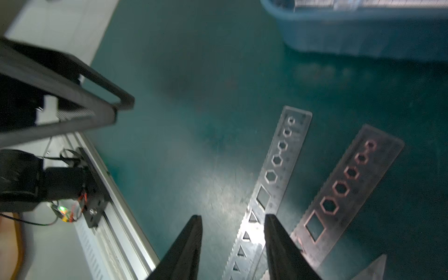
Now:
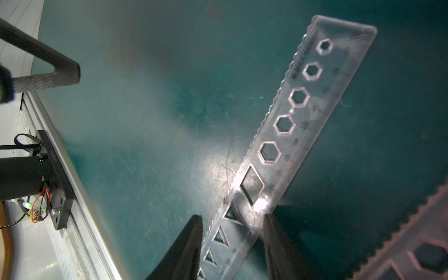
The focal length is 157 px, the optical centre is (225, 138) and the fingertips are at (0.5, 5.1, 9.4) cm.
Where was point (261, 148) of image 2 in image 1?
[266, 174]
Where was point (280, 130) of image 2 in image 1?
[275, 163]
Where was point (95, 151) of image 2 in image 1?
[135, 163]
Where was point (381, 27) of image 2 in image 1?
[315, 112]
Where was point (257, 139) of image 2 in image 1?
[263, 169]
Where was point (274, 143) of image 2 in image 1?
[273, 171]
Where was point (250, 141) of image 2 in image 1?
[258, 168]
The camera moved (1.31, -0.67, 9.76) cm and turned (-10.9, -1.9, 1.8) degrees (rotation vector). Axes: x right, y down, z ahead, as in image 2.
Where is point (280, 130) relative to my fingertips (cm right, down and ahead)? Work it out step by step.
Same point in image 1: (275, 163)
Lens distortion: small
Without the rotation = (275, 163) rotated by (10.9, 1.9, -1.8) degrees = (281, 131)
Parallax in x = 281 - 280 = 1 px, too small to triangulate
Depth by eye ≈ 10.0 cm
Right of the camera = (x - centre x) · depth / focal length = (280 - 225) · 10.0 / 157 = 3.5 cm
Down from the camera = (y - centre y) · depth / focal length = (130 - 138) · 10.0 / 157 = -0.5 cm
From the fingertips = (right, down, depth) - fingertips = (3.5, -0.5, 10.0) - (0.5, 5.1, 9.4) = (3.0, -5.6, 0.6) cm
Would closing now pinch that exact spot? no
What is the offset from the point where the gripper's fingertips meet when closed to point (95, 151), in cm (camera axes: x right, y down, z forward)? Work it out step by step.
Same point in image 1: (135, 163)
Lens distortion: small
Without the rotation = (135, 163) rotated by (10.9, 1.9, -1.8) degrees = (143, 135)
Parallax in x = 143 - 95 = 48 px
Pixels from centre = 143 - 225 = -82 px
Depth = (focal length · move right - pixels from centre · move ahead) / parallax = (157 · 1.31 - (-82) · 9.76) / 48 = (205.67 - (-800.32)) / 48 = 1005.99 / 48 = 21.0 cm
Right of the camera ≈ -17.5 cm
Down from the camera ≈ 1.6 cm
From the fingertips = (right, down, depth) - fingertips = (-17.5, 1.6, 21.0) - (0.5, 5.1, 9.4) = (-18.0, -3.5, 11.6) cm
Would closing now pinch that exact spot? no
